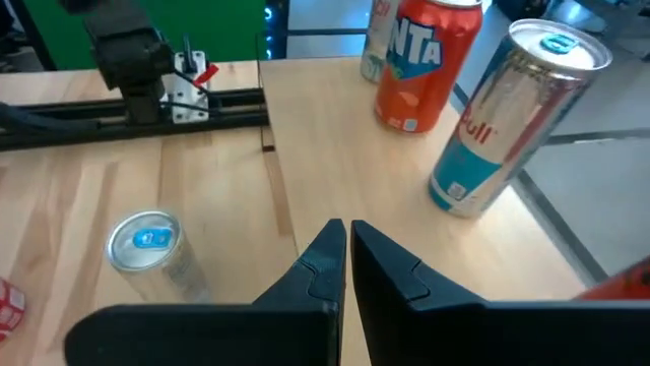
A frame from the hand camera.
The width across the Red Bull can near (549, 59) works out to 50 millimetres.
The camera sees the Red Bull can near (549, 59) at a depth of 165 millimetres.
